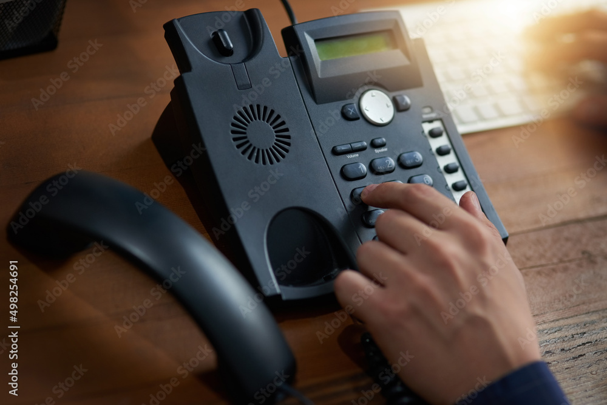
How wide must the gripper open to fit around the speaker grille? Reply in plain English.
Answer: Measured across, the speaker grille comes to 3.9 cm.
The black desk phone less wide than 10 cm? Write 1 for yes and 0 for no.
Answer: 0
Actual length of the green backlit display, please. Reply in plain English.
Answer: In the real world, the longest dimension of the green backlit display is about 5.1 cm.
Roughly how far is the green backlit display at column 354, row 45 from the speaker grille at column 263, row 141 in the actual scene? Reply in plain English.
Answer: In the real scene, the green backlit display at column 354, row 45 and the speaker grille at column 263, row 141 are separated by 10.6 cm, point to point.
